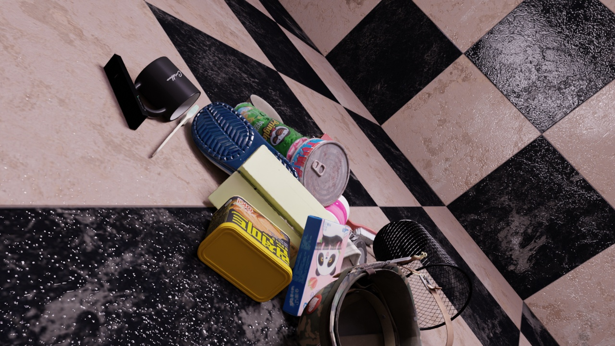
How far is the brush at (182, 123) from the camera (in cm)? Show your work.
Edge pixels: (199, 106), (150, 156)
Physical size across the line of sight ≈ 12.3 cm
Size in pixels = √((199 - 150)² + (156 - 106)²) = 70 px
Focal length ≈ 440 px
Distance from the camera = focal length · physical size / size in pixels = 440 · 12.3 / 70 = 77.3 cm
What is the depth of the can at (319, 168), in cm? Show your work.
Edge pixels: (303, 142), (344, 191)
Physical size across the line of sight ≈ 12.5 cm
Size in pixels = √((344 - 303)² + (191 - 142)²) = 64 px
Distance from the camera = focal length · physical size / size in pixels = 440 · 12.5 / 64 = 85.9 cm
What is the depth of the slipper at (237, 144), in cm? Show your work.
Edge pixels: (217, 101), (295, 177)
Physical size across the line of sight ≈ 20.5 cm
Size in pixels = √((295 - 217)² + (177 - 101)²) = 109 px
Distance from the camera = focal length · physical size / size in pixels = 440 · 20.5 / 109 = 82.8 cm
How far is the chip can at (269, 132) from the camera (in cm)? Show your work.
Edge pixels: (237, 104), (294, 152)
Physical size across the line of sight ≈ 15.9 cm
Size in pixels = √((294 - 237)² + (152 - 104)²) = 75 px
Distance from the camera = focal length · physical size / size in pixels = 440 · 15.9 / 75 = 93.3 cm
